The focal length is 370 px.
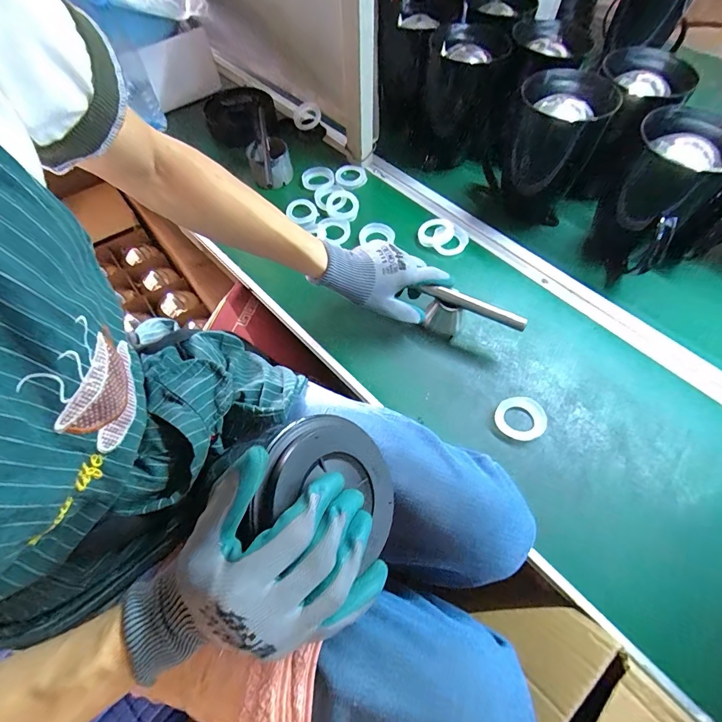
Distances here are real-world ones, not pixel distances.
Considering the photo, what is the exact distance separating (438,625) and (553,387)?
13.34 inches

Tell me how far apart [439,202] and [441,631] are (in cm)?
63.5

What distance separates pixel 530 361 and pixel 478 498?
0.881 ft

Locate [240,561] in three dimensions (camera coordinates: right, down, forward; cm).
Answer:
(-7.1, 11.8, 22.0)

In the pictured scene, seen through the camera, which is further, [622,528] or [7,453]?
[622,528]

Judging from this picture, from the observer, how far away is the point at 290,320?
56.0 centimetres

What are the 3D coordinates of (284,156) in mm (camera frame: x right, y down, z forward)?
(-136, -365, 665)

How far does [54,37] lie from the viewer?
0.21 meters

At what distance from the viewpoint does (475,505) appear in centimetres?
32.2

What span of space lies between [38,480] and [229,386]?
18.4 cm

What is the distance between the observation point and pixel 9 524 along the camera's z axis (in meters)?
0.21

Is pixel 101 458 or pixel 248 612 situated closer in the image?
pixel 248 612

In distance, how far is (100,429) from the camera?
26.2cm

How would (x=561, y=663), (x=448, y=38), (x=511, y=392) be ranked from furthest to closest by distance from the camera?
(x=448, y=38)
(x=511, y=392)
(x=561, y=663)

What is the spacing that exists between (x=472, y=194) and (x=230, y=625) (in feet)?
2.46

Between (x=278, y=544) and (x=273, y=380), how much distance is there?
23.1cm

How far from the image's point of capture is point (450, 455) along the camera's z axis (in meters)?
0.36

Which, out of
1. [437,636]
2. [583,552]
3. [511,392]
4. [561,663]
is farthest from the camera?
[511,392]

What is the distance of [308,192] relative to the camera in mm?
695

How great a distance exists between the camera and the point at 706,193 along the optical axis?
1.611ft

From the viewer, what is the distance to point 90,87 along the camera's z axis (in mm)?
234

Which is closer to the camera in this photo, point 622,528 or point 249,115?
point 622,528

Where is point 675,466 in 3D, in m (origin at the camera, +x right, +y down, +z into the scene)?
(0.383, 0.129, 0.454)
